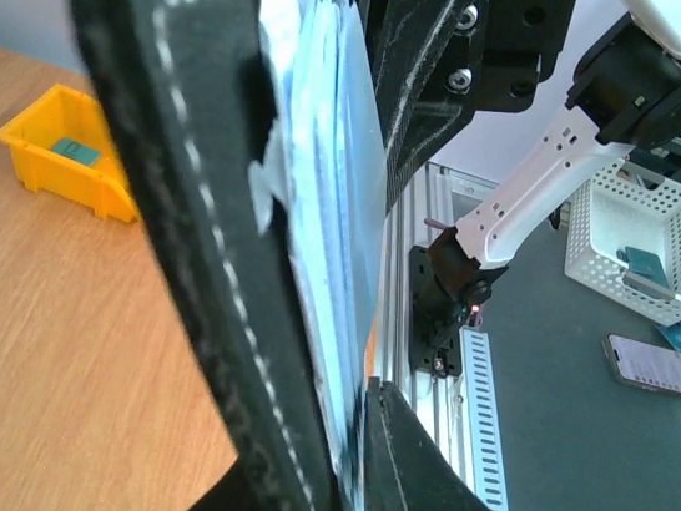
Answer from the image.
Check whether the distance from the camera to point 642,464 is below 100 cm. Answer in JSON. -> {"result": true}
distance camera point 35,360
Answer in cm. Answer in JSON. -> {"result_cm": 48.8}
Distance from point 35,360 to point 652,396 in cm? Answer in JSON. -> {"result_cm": 80.7}
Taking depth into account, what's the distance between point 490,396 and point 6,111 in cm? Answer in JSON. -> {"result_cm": 75.2}
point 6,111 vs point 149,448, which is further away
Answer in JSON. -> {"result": "point 6,111"}
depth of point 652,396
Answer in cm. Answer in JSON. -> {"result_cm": 72.2}
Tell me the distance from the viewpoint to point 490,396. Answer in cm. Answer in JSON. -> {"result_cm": 63.3}
